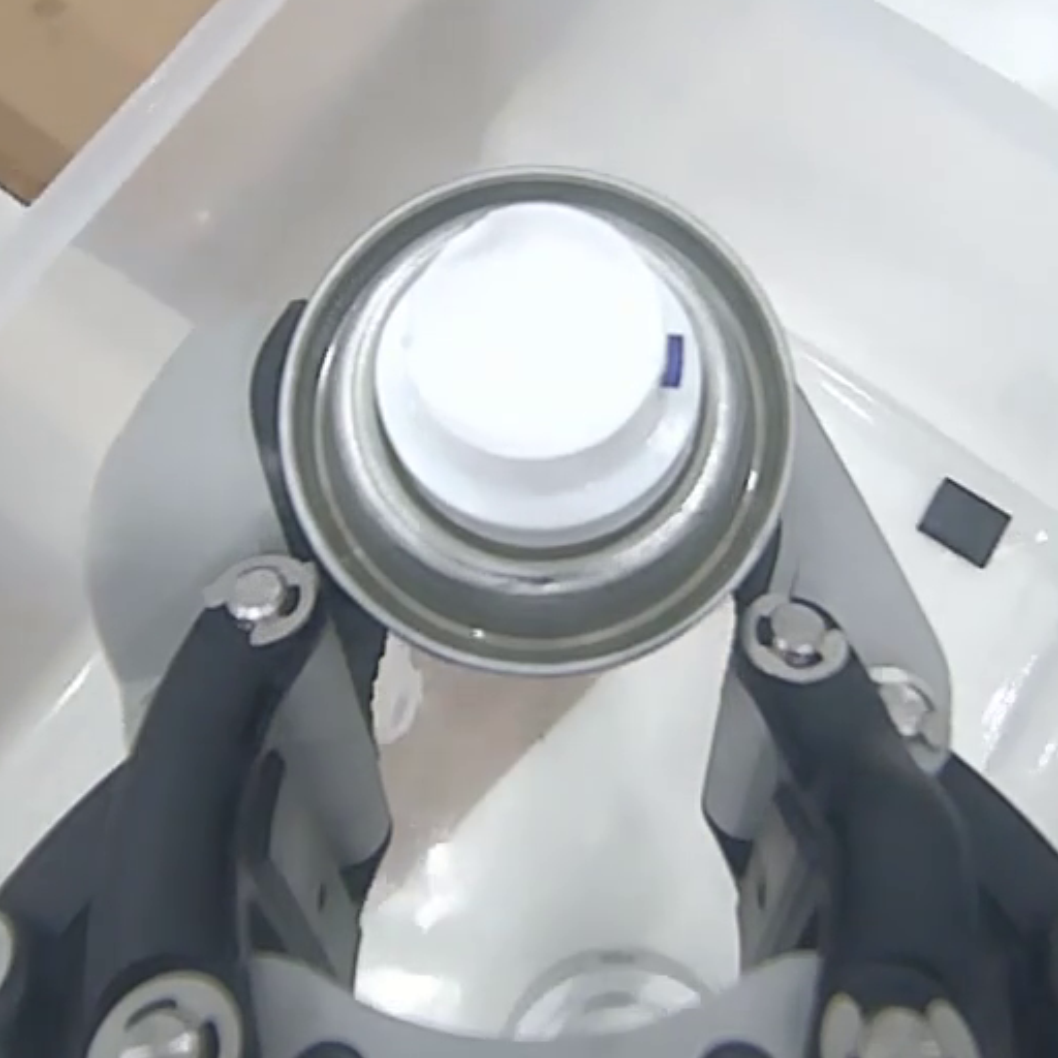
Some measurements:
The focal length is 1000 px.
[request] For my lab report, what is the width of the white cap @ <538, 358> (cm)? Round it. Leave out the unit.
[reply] 3
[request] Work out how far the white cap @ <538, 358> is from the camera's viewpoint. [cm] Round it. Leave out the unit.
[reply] 9
